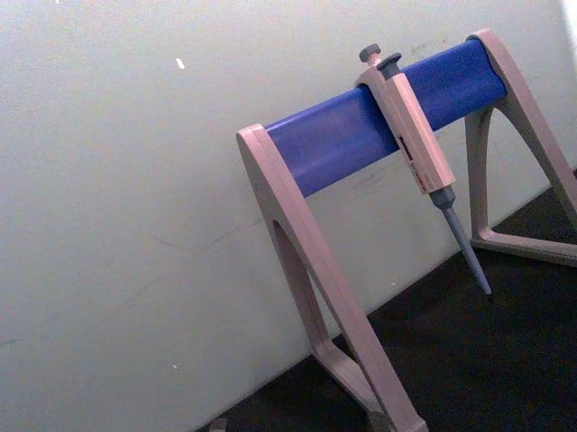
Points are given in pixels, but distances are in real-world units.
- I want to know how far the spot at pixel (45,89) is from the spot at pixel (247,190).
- 21.5 cm
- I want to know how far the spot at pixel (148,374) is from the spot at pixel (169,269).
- 12.1 cm
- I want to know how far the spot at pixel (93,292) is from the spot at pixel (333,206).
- 27.1 cm
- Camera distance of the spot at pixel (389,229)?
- 44.7 cm
